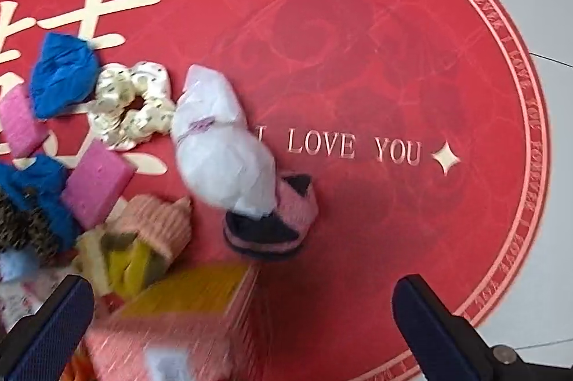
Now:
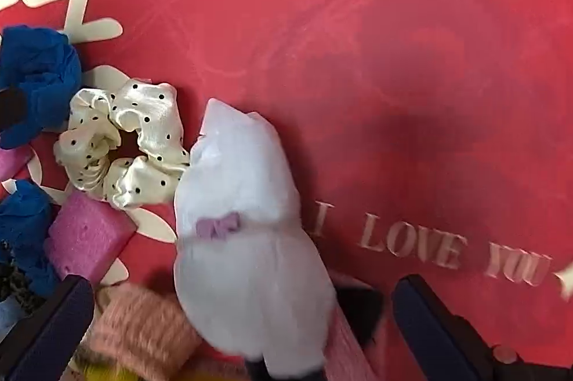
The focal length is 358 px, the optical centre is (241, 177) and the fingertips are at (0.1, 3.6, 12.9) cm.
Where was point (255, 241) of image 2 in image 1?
[224, 130]
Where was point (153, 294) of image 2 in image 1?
[156, 198]
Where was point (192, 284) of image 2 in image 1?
[189, 160]
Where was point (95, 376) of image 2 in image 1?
[117, 258]
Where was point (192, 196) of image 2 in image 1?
[184, 114]
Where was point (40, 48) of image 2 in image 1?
[70, 48]
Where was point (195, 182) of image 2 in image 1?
[185, 108]
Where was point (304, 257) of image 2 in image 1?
[253, 138]
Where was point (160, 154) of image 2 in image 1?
[160, 102]
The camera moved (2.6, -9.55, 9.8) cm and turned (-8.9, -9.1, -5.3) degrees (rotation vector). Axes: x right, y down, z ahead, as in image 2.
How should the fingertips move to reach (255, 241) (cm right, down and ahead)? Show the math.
Match in image 1: (224, 130)
Lens distortion: small
Without the rotation = (224, 130) rotated by (8.9, 9.1, 5.3) degrees = (289, 73)
Disparity in y = 73 - 241 = -168 px
Pixels from centre = 73 - 177 = -104 px
Depth = (focal length · move down - pixels from centre · move ahead) / disparity = (358 · (-9.55) - (-104) · 9.8) / (-168) = (-3418.9 - (-1019.2)) / (-168) = -2399.7 / (-168) = 14.3 cm
Right of the camera = (x - centre x) · depth / focal length = (255 - 241) · 14.3 / 358 = 0.6 cm
Down from the camera = (y - centre y) · depth / focal length = (241 - 177) · 14.3 / 358 = 2.6 cm
Offset = (right, down, depth) - fingertips = (0.6, 2.6, 14.3) - (0.1, 3.6, 12.9) = (0.5, -1.0, 1.4) cm
Would closing now pinch that exact spot? no
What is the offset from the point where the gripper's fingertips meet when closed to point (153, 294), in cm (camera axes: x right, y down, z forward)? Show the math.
Match in image 1: (156, 198)
Lens distortion: small
Without the rotation = (156, 198) rotated by (8.9, 9.1, 5.3) degrees = (215, 137)
Disparity in y = 137 - 294 = -157 px
Pixels from centre = 137 - 177 = -40 px
Depth = (focal length · move down - pixels from centre · move ahead) / disparity = (358 · (-9.55) - (-40) · 9.8) / (-157) = (-3418.9 - (-392)) / (-157) = -3026.9 / (-157) = 19.3 cm
Right of the camera ≈ -5.0 cm
Down from the camera ≈ 6.7 cm
Offset = (right, down, depth) - fingertips = (-5.0, 6.7, 19.3) - (0.1, 3.6, 12.9) = (-5.1, 3.1, 6.4) cm
Would closing now pinch that exact spot? no
